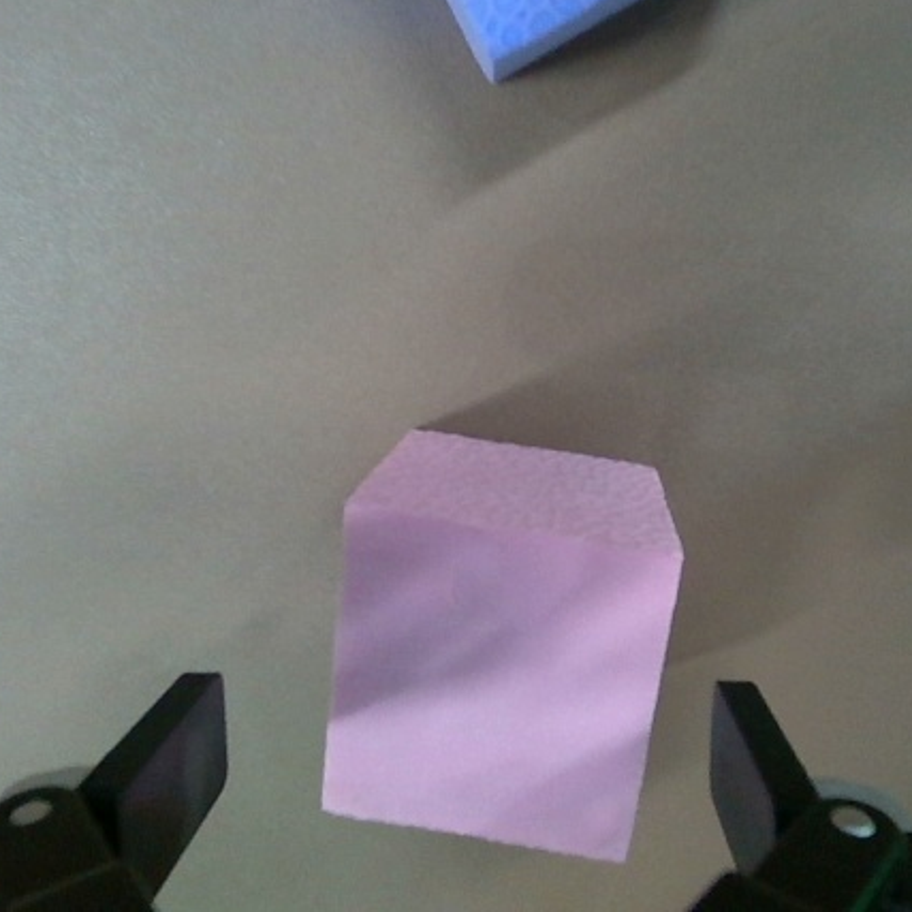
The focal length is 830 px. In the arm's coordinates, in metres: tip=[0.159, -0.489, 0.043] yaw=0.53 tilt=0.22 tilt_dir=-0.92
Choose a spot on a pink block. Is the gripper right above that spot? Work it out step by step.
Pink block: pixel (511, 579)
Where the gripper would land: (469, 721)
Gap right in the image ≈ 0.010 m
Gap up in the image ≈ 0.038 m
Image right, in the arm's axes = (cos(yaw), sin(yaw)) = (cos(0.53), sin(0.53)) = (0.863, 0.506)
Image up, in the arm's axes = (-sin(yaw), cos(yaw)) = (-0.506, 0.863)
Move = gap right · image right + gap up · image up = 0.010 · (0.863, 0.506) + 0.038 · (-0.506, 0.863) = (-0.011, 0.038) m
Target = tip + move = (0.159, -0.489) + (-0.011, 0.038) = (0.148, -0.451) m
Length of the move = √((-0.011)² + 0.038²) = 0.040 m
Lined up (within 0.02 m)? 0.040 ≥ 0.02, so no
